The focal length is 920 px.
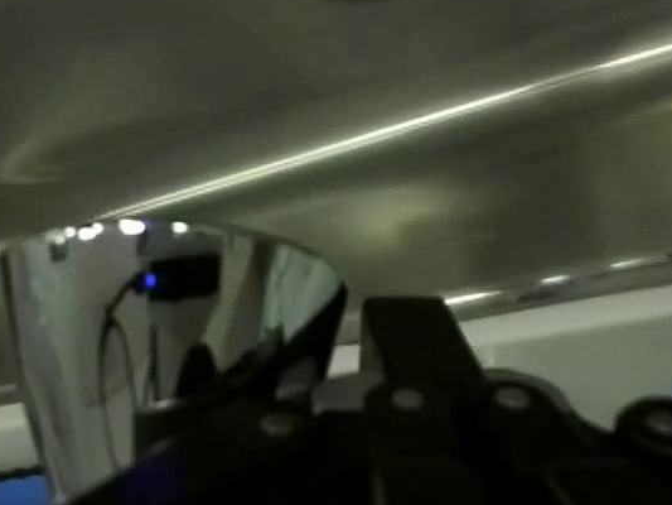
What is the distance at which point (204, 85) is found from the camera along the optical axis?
18.33 inches

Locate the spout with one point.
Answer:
(88,356)

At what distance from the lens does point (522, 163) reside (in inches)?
16.40

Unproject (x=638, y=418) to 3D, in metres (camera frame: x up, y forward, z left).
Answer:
(-0.022, 0.125, -0.039)

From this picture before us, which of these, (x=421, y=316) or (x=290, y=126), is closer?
(x=421, y=316)

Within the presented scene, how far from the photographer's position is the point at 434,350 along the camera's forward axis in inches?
5.78

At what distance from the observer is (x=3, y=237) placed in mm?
540

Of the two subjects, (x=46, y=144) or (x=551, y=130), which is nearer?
(x=551, y=130)

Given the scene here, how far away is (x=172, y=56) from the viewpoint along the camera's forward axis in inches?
17.90

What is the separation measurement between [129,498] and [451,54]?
364 millimetres

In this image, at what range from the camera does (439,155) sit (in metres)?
0.436

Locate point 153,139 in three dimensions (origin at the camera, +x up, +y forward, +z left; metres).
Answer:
(0.061, 0.495, 0.100)

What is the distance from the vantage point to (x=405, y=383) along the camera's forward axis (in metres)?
0.134

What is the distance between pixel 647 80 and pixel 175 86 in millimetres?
221

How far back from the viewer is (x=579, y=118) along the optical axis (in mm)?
413

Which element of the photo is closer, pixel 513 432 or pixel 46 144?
pixel 513 432

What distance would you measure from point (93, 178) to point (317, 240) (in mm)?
153

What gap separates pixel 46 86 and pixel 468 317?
25.3 centimetres
